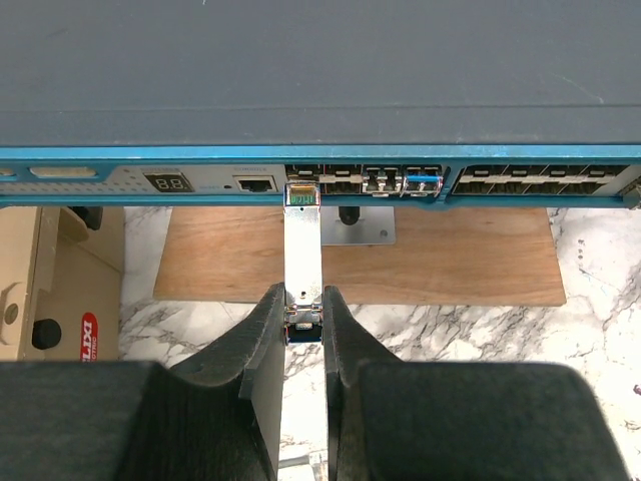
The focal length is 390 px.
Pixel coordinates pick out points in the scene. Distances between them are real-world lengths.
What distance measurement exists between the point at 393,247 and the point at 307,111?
310 millimetres

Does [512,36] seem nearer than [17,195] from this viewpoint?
Yes

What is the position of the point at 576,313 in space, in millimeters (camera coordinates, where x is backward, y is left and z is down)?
(-400, -260, 70)

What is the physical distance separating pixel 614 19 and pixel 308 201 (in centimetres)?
13.6

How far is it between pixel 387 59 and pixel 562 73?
0.063 m

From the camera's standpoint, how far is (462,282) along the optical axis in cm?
41.2

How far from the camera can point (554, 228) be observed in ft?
1.445

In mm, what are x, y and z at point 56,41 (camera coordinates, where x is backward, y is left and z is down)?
(-157, 108, -83)

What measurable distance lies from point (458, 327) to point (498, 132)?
0.310 meters

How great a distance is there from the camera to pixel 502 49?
14.6cm

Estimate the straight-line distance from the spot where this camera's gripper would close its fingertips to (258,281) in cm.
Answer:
29.2

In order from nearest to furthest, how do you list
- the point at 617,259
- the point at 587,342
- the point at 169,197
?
the point at 169,197 < the point at 587,342 < the point at 617,259

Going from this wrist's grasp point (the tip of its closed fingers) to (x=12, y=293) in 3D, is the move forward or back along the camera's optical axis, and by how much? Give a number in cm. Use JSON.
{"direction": "forward", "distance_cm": 11.6}

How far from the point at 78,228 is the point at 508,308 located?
1.411ft

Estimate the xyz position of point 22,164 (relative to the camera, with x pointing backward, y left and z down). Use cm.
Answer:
(-14.2, 11.0, -2.9)

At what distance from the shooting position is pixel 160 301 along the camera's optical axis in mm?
448

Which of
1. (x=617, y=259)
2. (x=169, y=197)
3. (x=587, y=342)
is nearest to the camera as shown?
(x=169, y=197)

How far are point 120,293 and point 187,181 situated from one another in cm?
35.6

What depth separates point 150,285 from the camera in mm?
456

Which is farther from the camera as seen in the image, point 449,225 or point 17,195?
point 449,225

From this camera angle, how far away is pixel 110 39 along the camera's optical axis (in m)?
0.157

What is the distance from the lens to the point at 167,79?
0.148m

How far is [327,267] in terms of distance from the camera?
43.2cm

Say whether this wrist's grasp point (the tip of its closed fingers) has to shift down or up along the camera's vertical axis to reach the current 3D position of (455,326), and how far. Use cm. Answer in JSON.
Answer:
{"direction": "down", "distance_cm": 6.5}

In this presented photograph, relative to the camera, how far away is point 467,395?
33mm

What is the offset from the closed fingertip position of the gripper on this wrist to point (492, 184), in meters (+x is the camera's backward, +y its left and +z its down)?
(-0.006, -0.074, -0.043)

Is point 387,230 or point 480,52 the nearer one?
point 480,52
